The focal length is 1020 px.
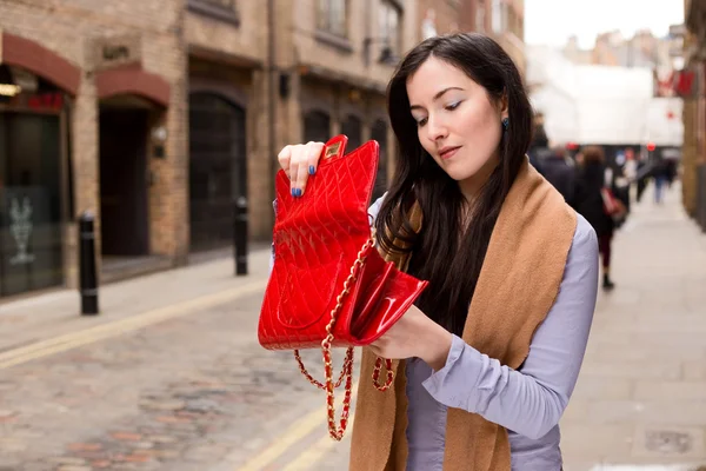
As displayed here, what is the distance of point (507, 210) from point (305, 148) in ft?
1.25

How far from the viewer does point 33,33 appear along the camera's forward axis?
476 inches

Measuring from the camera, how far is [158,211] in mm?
15805

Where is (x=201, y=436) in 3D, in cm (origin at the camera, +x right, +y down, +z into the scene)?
(-90, 120, 612)

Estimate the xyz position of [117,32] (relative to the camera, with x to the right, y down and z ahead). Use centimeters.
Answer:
(-323, -278, 1398)

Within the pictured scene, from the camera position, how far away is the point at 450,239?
191 cm

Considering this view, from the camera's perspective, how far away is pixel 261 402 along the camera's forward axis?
7.00 metres

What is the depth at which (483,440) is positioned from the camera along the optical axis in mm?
1809

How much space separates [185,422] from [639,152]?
73550mm

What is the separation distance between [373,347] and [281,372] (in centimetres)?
656

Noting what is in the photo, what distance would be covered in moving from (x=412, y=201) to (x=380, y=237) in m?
0.13

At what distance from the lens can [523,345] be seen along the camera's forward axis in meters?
1.72

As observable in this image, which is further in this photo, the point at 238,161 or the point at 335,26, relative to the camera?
the point at 335,26

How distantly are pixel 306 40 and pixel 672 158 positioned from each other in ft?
114

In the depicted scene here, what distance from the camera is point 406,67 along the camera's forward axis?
5.89 feet

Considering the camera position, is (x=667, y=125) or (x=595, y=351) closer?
(x=595, y=351)

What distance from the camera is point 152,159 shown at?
15727mm

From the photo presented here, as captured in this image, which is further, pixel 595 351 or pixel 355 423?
pixel 595 351

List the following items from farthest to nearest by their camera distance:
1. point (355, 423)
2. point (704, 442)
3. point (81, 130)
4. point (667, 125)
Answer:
point (667, 125)
point (81, 130)
point (704, 442)
point (355, 423)

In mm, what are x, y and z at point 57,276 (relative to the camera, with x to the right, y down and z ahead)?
(-3795, 521, 13109)

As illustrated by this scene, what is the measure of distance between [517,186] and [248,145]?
727 inches

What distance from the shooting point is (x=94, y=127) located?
13.5 m

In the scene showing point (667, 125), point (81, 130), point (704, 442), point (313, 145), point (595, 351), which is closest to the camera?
point (313, 145)
